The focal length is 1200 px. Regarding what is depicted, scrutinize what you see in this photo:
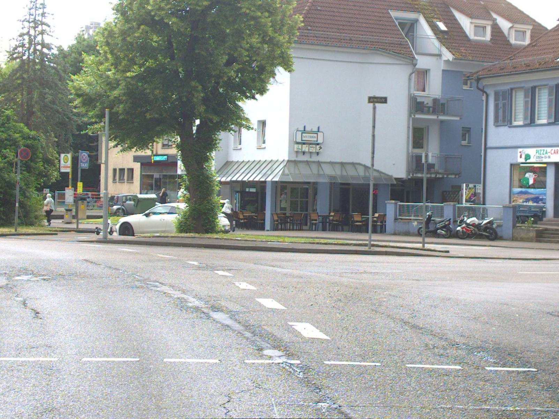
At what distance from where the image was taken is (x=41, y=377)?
9476 millimetres

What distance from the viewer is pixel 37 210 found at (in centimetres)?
4519

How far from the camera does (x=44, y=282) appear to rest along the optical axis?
19.0m

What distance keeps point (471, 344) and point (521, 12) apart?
54.6 m

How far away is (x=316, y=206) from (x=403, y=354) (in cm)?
5332

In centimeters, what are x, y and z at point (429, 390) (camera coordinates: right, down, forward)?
(116, 140, 932)

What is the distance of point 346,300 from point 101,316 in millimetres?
4283

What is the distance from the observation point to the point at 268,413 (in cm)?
819

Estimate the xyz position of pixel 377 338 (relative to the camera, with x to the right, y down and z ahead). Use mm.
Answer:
(1035, 1350, 12653)

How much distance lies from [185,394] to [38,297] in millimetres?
8391

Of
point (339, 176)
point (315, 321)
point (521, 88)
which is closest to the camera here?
point (315, 321)

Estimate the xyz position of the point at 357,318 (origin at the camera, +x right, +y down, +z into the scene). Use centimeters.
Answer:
(95, 132, 1462)

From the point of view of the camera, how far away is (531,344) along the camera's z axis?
12.7 metres

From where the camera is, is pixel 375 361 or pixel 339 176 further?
pixel 339 176

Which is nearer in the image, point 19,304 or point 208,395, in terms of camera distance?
point 208,395

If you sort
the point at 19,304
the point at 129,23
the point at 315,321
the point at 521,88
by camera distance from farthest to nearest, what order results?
the point at 521,88 > the point at 129,23 > the point at 19,304 > the point at 315,321

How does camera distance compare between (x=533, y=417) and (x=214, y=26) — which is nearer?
(x=533, y=417)

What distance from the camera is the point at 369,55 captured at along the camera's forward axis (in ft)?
190

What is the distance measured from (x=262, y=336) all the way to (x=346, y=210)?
4803cm

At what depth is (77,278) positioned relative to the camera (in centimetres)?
1995

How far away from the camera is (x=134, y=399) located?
8.63 meters

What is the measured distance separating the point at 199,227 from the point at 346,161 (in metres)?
20.0

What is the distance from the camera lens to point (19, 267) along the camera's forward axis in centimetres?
2234
